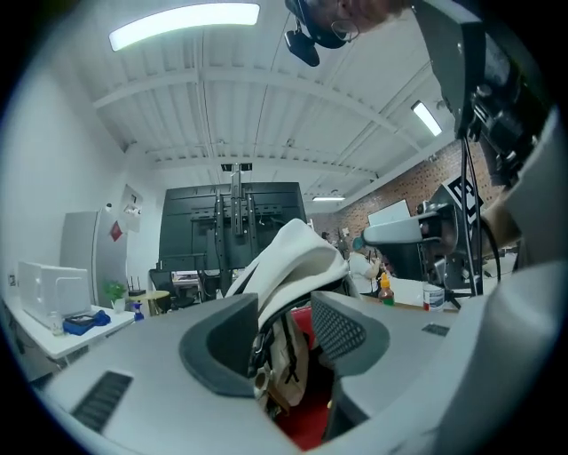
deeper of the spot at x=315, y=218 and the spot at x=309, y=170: The spot at x=315, y=218
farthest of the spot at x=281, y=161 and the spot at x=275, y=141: The spot at x=281, y=161
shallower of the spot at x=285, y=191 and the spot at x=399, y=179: The spot at x=285, y=191
